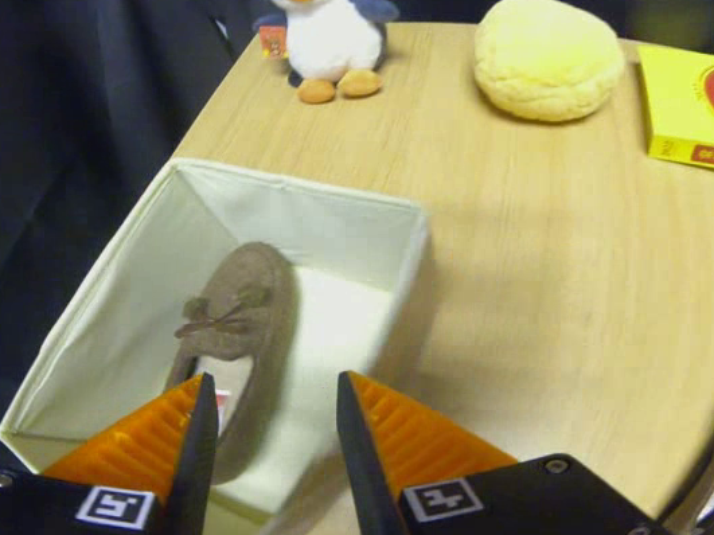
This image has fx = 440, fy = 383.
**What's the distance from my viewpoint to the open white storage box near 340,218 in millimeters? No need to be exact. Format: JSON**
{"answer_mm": 259}

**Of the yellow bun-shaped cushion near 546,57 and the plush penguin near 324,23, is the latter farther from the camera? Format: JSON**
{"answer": true}

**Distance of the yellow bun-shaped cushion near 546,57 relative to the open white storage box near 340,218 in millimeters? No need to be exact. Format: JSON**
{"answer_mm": 293}

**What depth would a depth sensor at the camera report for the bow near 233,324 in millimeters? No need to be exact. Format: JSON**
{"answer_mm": 336}

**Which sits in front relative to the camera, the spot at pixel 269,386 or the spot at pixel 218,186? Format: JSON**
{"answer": "spot at pixel 218,186"}

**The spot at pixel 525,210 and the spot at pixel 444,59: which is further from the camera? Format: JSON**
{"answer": "spot at pixel 444,59"}

